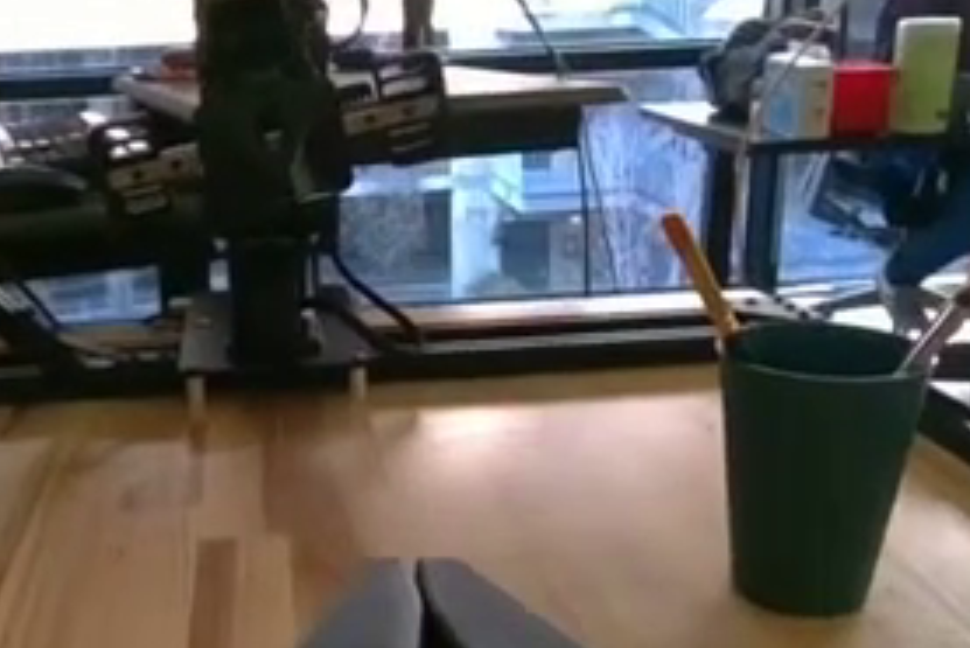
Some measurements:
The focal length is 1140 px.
Query: Mirror this picture across its horizontal midline: is the dark cup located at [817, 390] now right or left of centre?
Result: right
Query: To get rid of the dark cup with a single half-width crop, which side should I cut away, right or left?
Result: right
